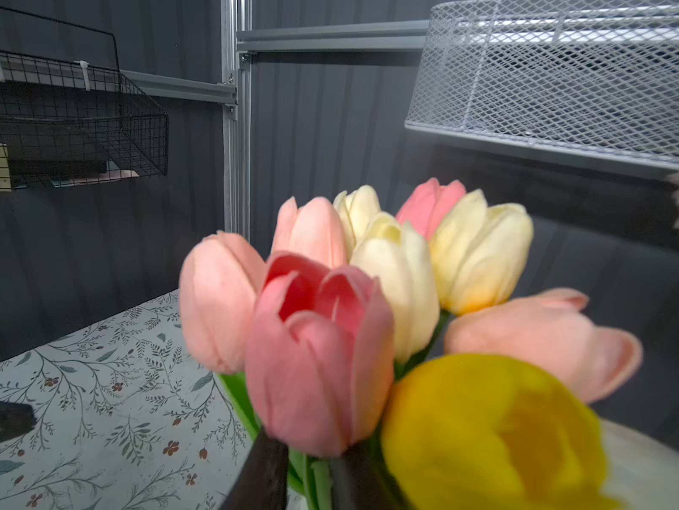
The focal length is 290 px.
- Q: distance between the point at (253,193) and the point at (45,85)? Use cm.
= 38.1
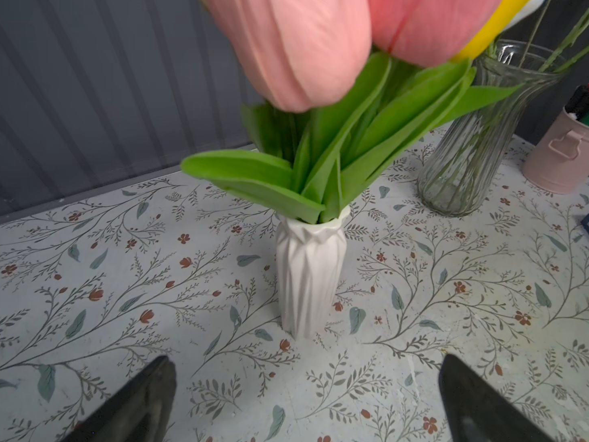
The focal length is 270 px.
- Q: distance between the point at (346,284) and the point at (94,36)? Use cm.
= 44.4
